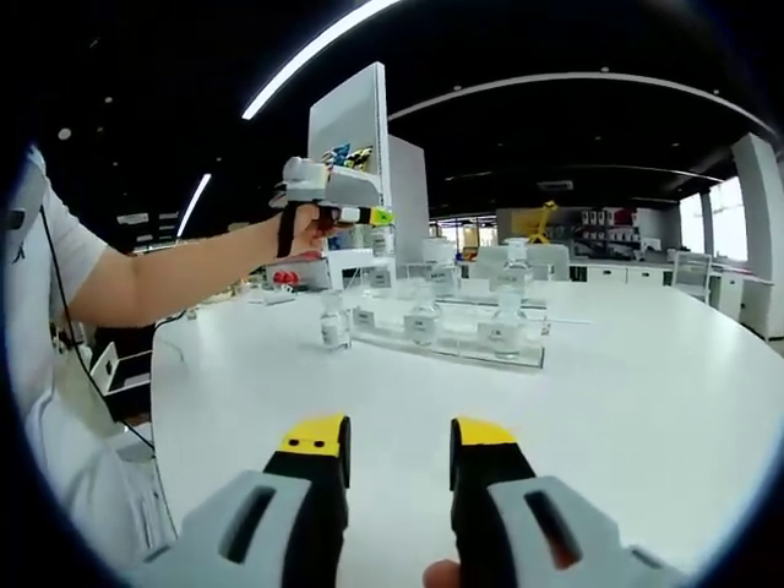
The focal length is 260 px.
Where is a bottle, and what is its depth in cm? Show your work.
Pixel: (336, 333)
Edges: (330, 290), (337, 348)
Size in the image = √((337 - 330)² + (348 - 290)²) = 58 px
Real size ≈ 8.9 cm
Depth = focal length × real size / size in the image = 260 × 8.9 / 58 = 39.9 cm
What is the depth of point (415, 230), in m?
3.466
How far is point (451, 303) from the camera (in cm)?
37.2
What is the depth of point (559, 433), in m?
0.157
